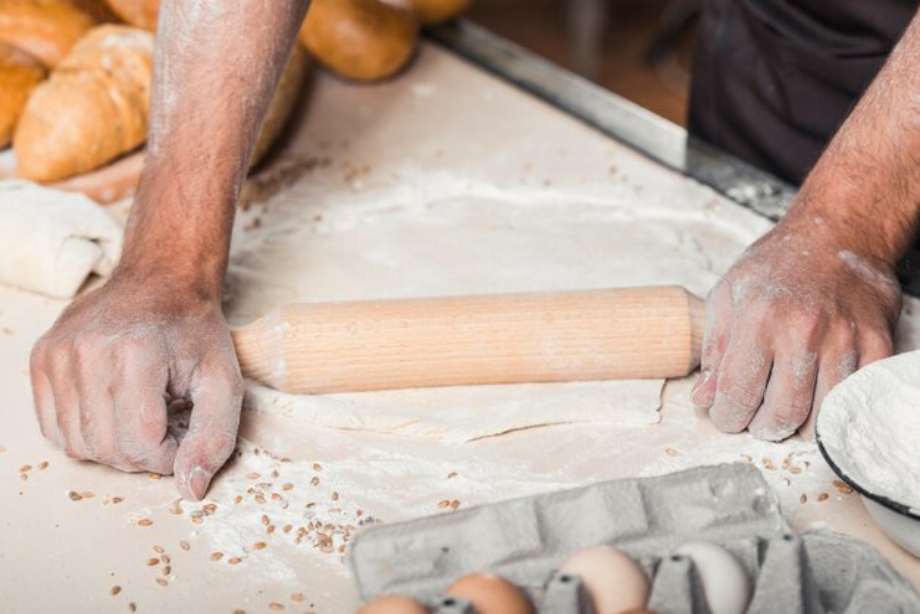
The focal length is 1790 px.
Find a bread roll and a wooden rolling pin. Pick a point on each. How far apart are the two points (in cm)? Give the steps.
Bread roll: pixel (88, 106), depth ~ 116.5 cm
Wooden rolling pin: pixel (475, 340), depth ~ 96.7 cm
Offset across the image ~ 29.0 cm
Depth offset = 116.5 - 96.7 = 19.8 cm
Total distance = sqrt(offset across the image**2 + depth offset**2) = sqrt(29.0**2 + 19.8**2) = 35.1 cm
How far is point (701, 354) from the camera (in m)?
0.965
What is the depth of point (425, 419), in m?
0.957
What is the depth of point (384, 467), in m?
0.926
